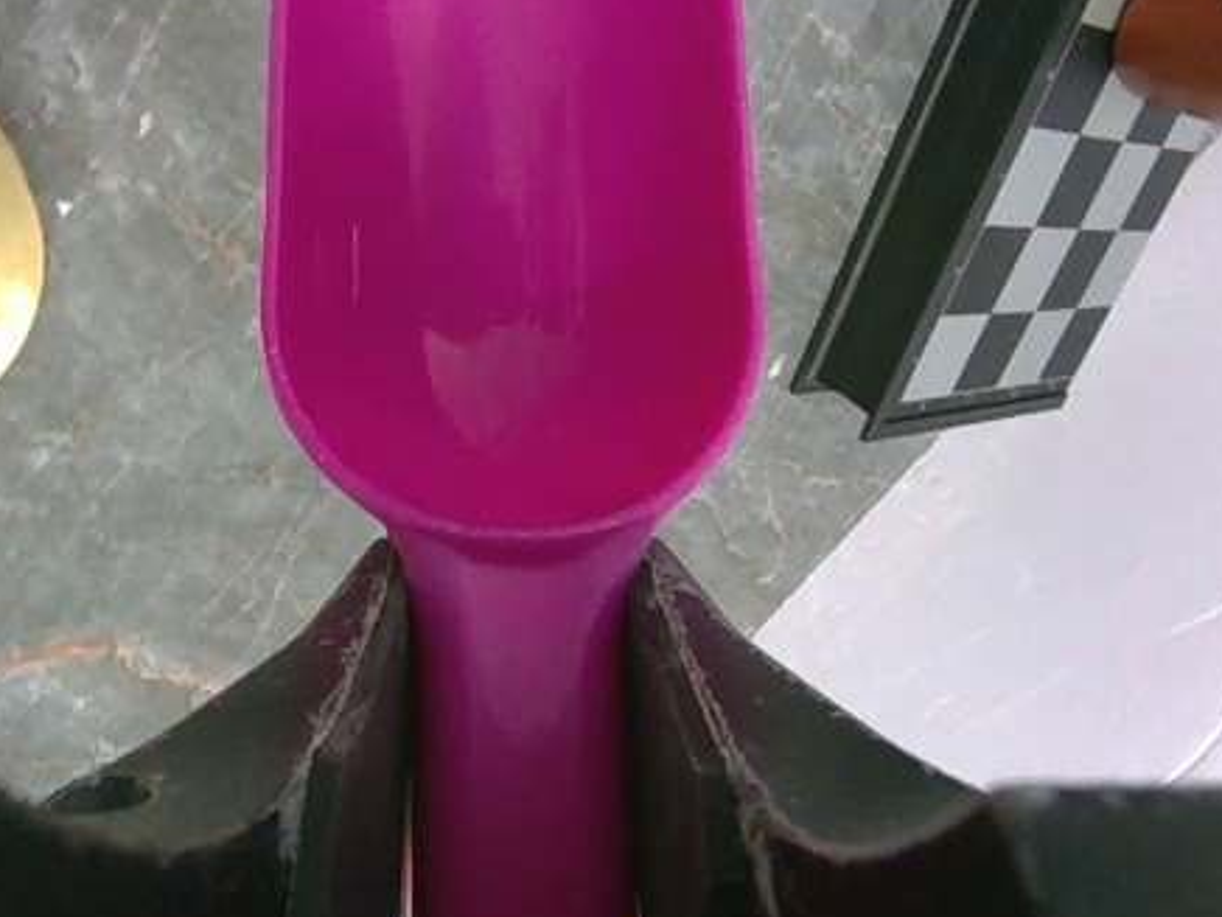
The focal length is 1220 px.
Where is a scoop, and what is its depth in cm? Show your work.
Pixel: (514, 315)
Opposite edges: (290, 420), (741, 420)
Apparent size = 741 - 290 = 451 px
Actual size ~ 4.9 cm
Depth = focal length * actual size / apparent size = 1220 * 4.9 / 451 = 13.3 cm
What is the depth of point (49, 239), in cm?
25.2
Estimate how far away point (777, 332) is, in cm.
43.9
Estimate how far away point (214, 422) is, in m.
0.305
